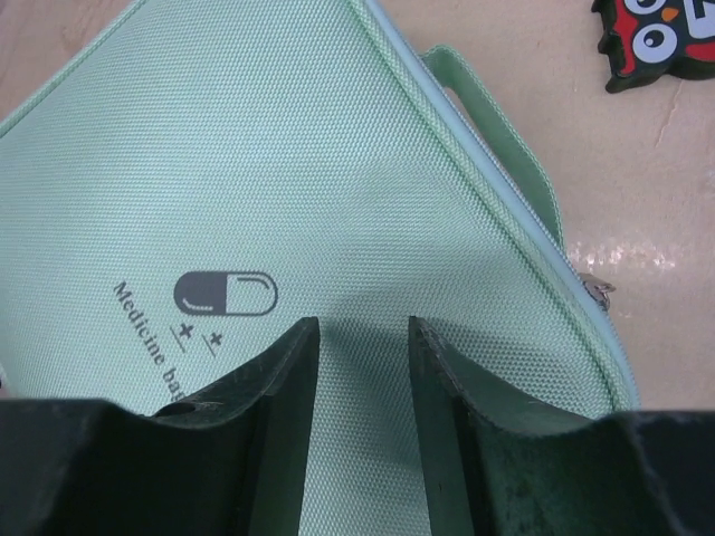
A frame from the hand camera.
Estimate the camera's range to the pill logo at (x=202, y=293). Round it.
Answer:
16 centimetres
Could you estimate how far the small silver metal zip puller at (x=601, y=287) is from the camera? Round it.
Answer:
22 centimetres
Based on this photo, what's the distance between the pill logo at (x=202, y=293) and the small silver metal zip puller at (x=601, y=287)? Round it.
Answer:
18 centimetres
